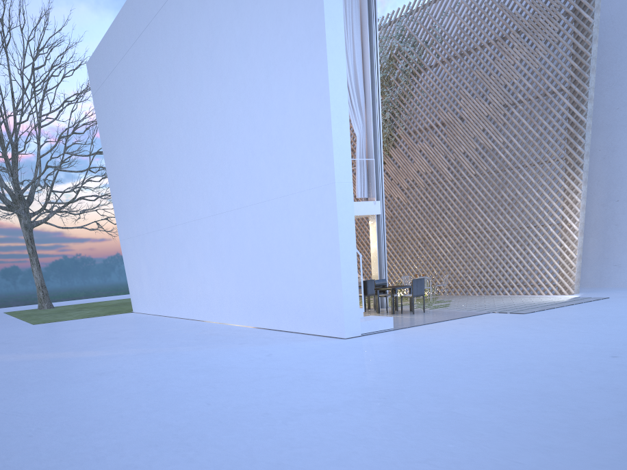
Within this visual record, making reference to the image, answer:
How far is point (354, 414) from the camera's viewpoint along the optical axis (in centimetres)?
281

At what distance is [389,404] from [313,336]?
306 centimetres

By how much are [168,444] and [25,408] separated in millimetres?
1620

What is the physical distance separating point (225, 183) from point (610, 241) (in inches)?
212

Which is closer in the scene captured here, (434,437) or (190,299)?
(434,437)

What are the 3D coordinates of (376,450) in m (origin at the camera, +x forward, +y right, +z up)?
(2.23, 0.27, -0.85)

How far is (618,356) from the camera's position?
370 cm

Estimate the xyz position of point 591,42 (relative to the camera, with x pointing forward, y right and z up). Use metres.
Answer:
(8.03, 3.29, 2.11)

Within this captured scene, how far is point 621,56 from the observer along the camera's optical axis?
869 cm

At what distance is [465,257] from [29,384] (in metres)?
6.68

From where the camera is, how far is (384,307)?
822 cm

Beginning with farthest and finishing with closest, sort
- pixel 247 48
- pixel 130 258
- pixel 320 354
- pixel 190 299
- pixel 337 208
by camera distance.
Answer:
pixel 130 258 → pixel 190 299 → pixel 247 48 → pixel 337 208 → pixel 320 354

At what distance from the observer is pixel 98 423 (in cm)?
308

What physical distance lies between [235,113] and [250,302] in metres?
2.02

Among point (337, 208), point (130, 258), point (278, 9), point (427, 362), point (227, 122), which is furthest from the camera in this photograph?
point (130, 258)

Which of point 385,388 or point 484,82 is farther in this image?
point 484,82

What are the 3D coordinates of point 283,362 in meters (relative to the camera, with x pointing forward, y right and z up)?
(4.54, -0.24, -0.97)

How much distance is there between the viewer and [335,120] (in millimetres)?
5635

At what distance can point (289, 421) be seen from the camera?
9.17 feet

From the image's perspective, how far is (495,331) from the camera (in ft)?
17.2

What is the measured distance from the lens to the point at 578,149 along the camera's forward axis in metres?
8.02

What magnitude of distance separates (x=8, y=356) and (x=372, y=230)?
4.88 metres

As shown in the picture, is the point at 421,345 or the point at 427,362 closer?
the point at 427,362
